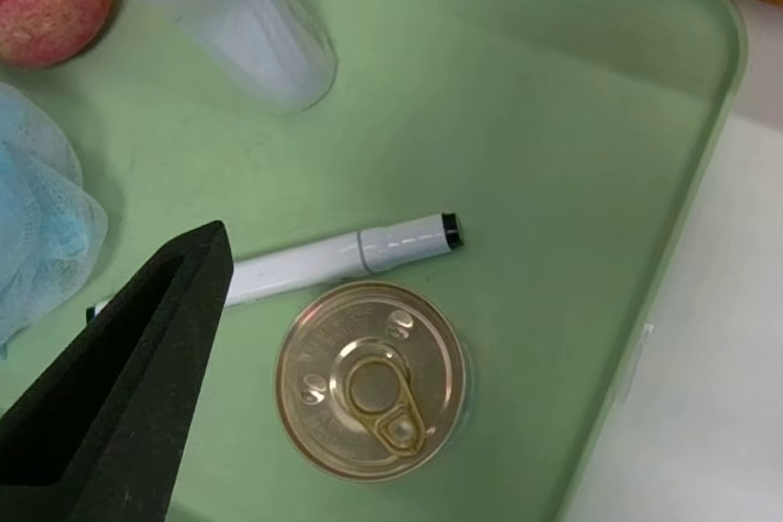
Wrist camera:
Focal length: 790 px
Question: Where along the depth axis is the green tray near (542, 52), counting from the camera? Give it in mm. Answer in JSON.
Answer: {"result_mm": 309}

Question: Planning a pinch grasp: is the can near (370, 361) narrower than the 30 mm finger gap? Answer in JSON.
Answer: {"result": false}

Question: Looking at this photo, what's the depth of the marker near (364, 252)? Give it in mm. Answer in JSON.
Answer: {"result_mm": 291}

